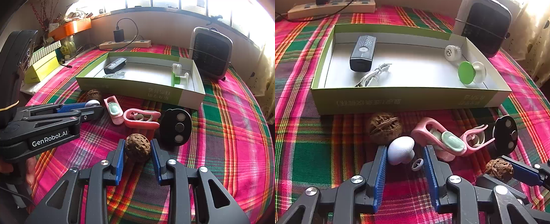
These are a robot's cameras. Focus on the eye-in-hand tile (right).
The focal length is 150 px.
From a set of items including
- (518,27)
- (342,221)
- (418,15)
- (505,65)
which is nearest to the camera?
(342,221)

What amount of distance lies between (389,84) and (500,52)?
1.356ft

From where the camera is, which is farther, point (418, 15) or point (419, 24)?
point (418, 15)

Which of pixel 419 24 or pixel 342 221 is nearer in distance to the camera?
pixel 342 221

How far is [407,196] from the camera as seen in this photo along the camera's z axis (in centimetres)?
11.0

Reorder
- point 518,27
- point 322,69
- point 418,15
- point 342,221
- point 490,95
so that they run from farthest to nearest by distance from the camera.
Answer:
point 518,27
point 418,15
point 490,95
point 322,69
point 342,221

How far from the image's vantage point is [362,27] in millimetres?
203

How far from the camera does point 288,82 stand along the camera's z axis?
0.475 ft

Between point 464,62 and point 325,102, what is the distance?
0.18 meters

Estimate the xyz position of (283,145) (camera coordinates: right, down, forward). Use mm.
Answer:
(-118, 31, 102)

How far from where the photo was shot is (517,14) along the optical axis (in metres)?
0.52

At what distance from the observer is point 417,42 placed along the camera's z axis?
250mm

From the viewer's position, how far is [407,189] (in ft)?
0.37

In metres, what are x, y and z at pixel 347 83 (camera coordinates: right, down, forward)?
(-0.074, -0.032, 0.164)

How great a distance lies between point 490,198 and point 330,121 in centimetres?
14.1

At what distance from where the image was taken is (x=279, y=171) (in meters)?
0.09

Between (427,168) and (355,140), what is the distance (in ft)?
0.23

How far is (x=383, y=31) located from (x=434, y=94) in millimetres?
148

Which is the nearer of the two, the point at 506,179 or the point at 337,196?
the point at 337,196

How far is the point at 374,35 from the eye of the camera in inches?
8.64

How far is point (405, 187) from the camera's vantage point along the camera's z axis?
4.49 inches

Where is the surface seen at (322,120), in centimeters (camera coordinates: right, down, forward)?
(-8.6, 0.8, 13.0)

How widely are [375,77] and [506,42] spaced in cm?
77.6
